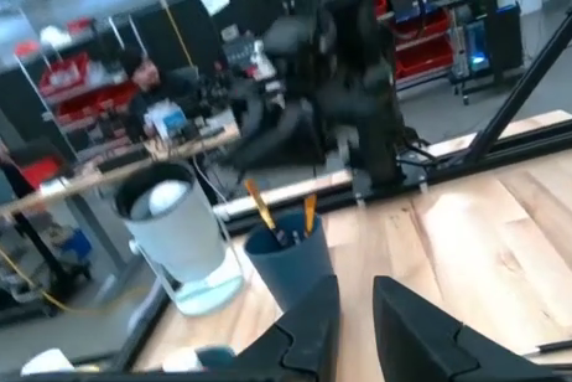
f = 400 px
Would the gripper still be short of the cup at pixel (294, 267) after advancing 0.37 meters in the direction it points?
No
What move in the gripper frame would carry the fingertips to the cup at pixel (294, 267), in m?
left by 0.04, down by 0.12, forward by 0.26
